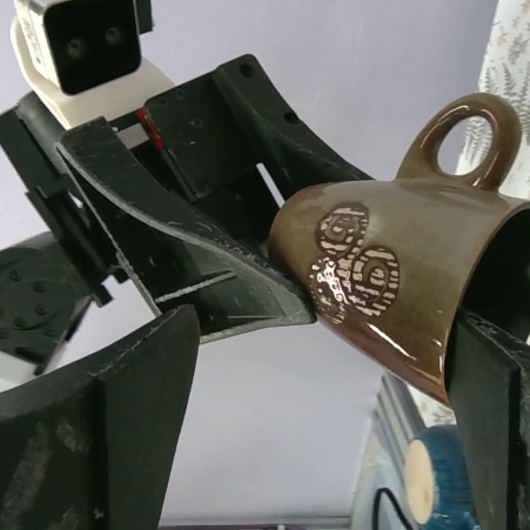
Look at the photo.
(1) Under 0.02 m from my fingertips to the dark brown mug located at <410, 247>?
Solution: no
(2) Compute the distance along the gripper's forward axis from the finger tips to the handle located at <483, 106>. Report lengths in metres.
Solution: 0.048 m.
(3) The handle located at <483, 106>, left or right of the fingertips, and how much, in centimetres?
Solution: Probably 4.9 cm to the right.
